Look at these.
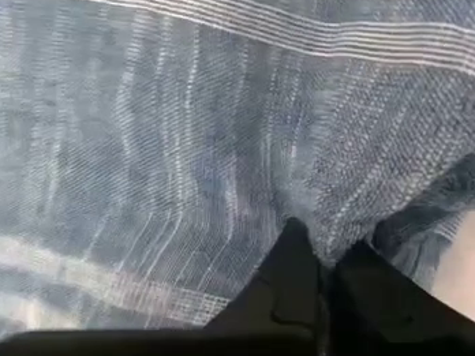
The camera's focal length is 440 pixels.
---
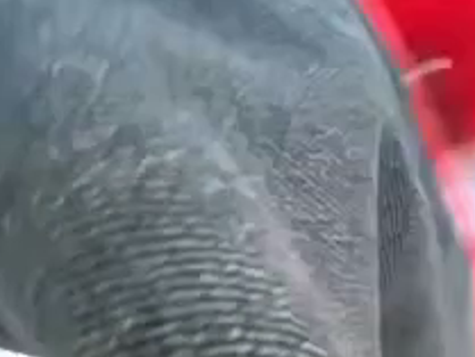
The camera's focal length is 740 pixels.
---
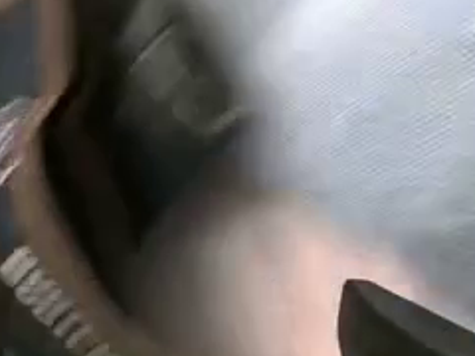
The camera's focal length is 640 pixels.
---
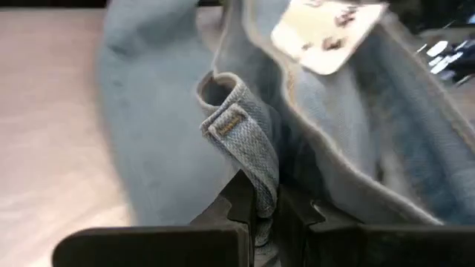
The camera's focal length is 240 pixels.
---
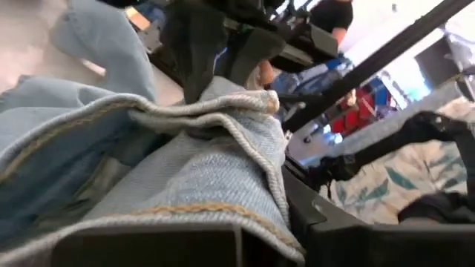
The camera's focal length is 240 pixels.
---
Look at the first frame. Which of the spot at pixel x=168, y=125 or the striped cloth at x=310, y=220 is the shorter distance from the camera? the striped cloth at x=310, y=220
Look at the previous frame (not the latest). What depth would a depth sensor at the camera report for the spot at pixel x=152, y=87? 30.7 centimeters
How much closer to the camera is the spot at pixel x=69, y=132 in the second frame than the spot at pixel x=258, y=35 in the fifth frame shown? 7.4 centimeters
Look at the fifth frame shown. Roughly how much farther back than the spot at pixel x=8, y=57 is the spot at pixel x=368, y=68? 26.4 centimeters
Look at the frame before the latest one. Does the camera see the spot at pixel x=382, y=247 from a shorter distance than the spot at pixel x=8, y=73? yes
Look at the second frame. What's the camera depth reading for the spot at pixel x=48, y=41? 10.0 centimeters
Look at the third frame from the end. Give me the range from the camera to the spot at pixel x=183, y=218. 18.1 centimeters
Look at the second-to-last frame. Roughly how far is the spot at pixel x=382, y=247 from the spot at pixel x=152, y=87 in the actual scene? 31.2 centimeters
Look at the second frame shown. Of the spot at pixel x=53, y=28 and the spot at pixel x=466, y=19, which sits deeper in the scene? the spot at pixel x=466, y=19
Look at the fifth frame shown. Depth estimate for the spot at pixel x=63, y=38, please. 39.5 centimeters
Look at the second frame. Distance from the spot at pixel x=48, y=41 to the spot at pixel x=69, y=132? 1.5 centimeters
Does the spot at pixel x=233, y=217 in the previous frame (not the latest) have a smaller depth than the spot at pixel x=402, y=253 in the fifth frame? no
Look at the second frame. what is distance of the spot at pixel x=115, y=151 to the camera 9.1 centimeters
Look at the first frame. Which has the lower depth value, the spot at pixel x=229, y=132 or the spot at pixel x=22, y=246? the spot at pixel x=229, y=132
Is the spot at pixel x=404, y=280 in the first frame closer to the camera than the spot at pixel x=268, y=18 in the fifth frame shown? yes
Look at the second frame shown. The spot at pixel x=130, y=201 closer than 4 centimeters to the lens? no
